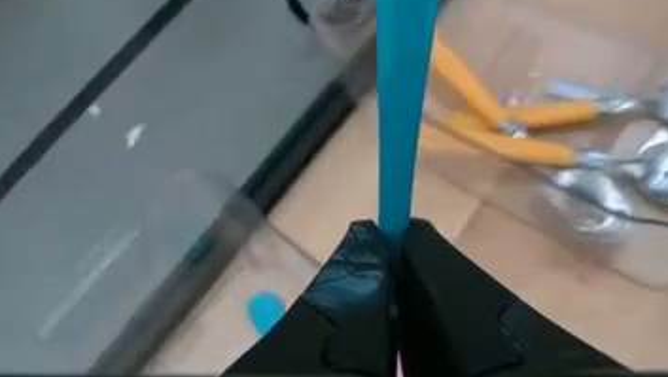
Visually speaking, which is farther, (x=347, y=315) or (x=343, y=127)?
(x=343, y=127)

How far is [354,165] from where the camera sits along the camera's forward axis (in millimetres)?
417

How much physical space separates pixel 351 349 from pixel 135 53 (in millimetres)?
1833

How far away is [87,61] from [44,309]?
74.7 centimetres

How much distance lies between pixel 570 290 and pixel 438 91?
0.500 feet

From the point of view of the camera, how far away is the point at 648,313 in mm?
335

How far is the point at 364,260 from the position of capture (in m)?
0.09

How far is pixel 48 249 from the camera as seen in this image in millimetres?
1520

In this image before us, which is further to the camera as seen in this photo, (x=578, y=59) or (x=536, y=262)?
(x=578, y=59)

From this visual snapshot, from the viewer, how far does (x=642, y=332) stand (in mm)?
332

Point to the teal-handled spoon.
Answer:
(409, 14)

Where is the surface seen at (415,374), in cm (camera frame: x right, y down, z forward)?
(1.1, 2.5, 8.4)

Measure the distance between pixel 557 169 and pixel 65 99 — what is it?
165.7 cm

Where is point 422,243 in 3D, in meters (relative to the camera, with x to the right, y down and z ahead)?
(0.014, 0.008, 0.096)

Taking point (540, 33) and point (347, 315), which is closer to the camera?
point (347, 315)

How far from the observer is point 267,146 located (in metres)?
0.42

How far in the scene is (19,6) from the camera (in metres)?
1.98

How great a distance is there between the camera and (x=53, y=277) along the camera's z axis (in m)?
1.48
